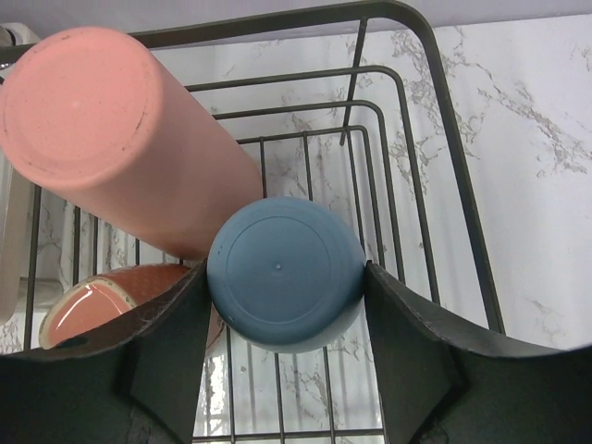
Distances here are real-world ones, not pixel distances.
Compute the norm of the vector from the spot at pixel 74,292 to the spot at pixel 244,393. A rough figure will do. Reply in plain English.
Around 0.14 m.
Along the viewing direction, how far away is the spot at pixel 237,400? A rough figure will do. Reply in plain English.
Around 0.24 m.
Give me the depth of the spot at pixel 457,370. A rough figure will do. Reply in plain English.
Approximately 0.06 m.
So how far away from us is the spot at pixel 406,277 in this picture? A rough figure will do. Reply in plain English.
I'd estimate 0.25 m.
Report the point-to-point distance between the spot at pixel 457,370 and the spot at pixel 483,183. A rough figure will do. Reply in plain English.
It's about 0.22 m.
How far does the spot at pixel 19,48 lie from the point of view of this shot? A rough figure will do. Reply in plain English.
Depth: 0.17 m.
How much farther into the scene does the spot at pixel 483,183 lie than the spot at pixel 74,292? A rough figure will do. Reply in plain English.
0.11 m.
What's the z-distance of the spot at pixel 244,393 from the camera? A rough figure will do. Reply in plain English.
0.24 m or so.
